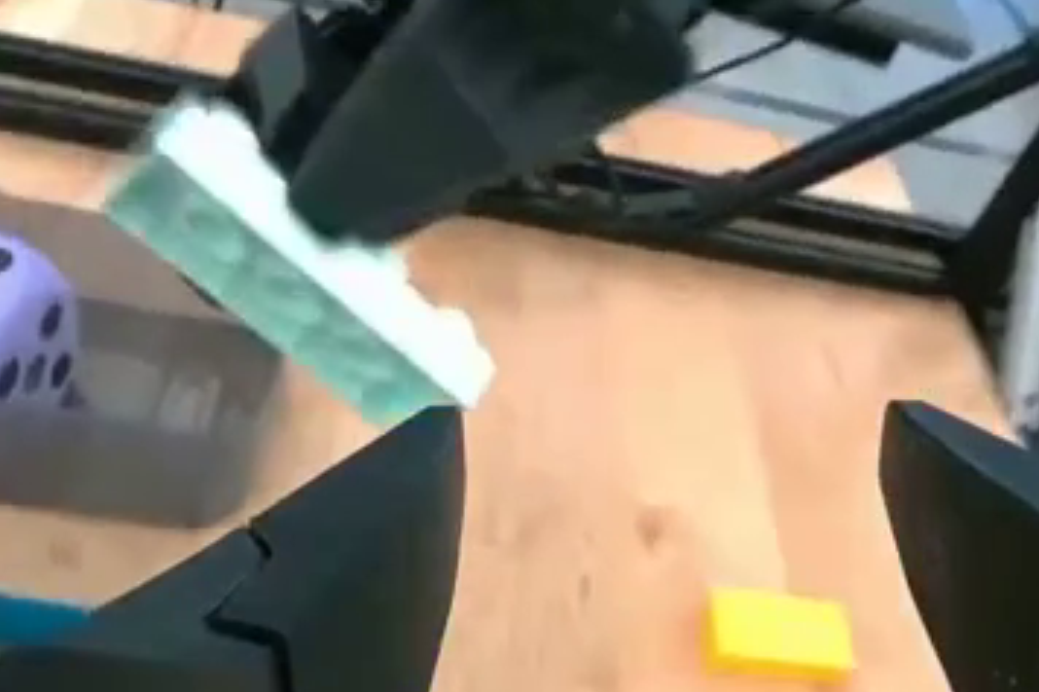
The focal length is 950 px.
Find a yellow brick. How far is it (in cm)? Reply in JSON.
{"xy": [777, 635], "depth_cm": 42.9}
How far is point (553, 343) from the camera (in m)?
0.554
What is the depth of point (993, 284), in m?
0.663
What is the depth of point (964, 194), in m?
2.457
